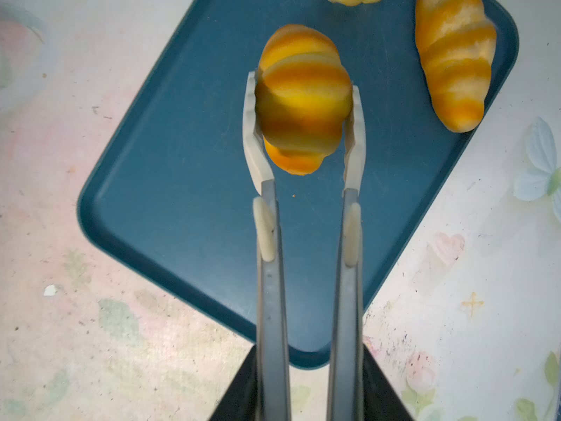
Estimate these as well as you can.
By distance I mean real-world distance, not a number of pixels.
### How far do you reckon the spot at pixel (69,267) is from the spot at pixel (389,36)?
36.1 centimetres.

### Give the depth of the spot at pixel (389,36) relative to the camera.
22.2 centimetres.

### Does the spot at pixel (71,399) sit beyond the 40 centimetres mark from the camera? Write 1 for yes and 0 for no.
0

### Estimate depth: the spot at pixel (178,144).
23.0 centimetres.

